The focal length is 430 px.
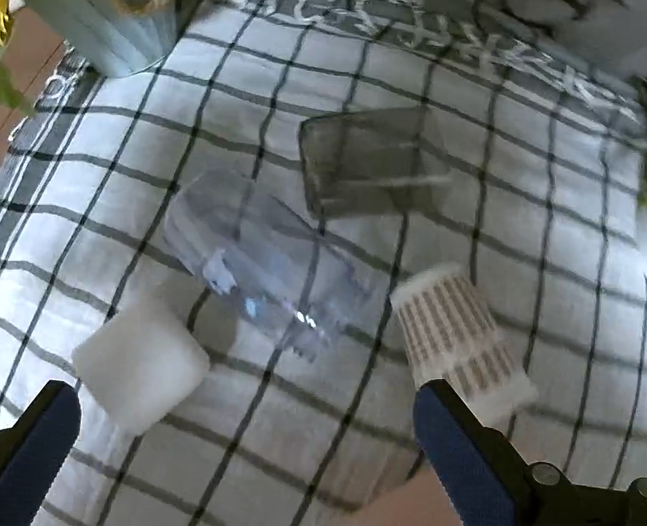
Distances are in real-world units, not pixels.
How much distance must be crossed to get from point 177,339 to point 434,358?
0.467 feet

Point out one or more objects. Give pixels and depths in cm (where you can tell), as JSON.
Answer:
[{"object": "dark smoky cup", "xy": [370, 166], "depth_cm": 26.7}, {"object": "patterned paper cup", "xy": [460, 342], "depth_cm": 22.2}, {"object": "clear bluish cup", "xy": [274, 266]}, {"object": "white cup", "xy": [139, 366], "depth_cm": 21.2}, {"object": "checked cloth", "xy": [239, 453], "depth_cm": 25.3}]

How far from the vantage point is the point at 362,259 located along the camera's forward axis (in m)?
0.30

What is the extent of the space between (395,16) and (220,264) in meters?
0.29

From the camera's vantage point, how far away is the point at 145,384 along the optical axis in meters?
0.21

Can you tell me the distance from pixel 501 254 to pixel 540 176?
86 millimetres

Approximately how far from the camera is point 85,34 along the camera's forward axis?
10.90 inches

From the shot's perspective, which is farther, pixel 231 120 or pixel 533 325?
pixel 231 120

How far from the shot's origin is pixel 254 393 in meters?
0.27

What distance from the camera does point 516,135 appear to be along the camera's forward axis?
13.22 inches

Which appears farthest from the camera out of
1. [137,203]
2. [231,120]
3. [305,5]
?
[305,5]

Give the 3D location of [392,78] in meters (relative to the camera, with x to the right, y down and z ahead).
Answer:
(0.065, -0.160, 0.347)

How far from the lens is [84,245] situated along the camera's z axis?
0.29m

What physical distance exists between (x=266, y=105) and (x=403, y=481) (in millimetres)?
303

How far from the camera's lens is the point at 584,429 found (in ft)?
0.86

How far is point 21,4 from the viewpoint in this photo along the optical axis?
401 mm

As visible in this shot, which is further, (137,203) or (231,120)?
(231,120)

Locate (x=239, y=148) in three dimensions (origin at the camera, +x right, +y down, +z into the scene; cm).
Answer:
(-6.5, -9.1, 32.3)
